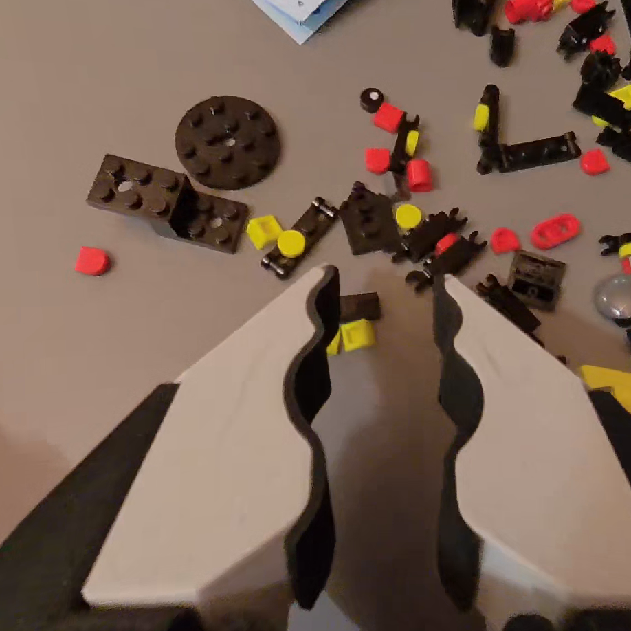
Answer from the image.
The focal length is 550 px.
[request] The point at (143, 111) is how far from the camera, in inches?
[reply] About 7.5 inches from the camera.
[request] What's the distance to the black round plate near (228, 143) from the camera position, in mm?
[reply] 186 millimeters, roughly.
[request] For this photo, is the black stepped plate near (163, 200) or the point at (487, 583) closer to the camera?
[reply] The nearer one is the point at (487, 583).
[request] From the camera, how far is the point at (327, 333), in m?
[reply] It's about 0.121 meters away.
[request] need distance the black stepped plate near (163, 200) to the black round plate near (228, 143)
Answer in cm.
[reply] roughly 3.3 centimeters
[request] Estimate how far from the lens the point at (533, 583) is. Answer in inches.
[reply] 2.4 inches, roughly.
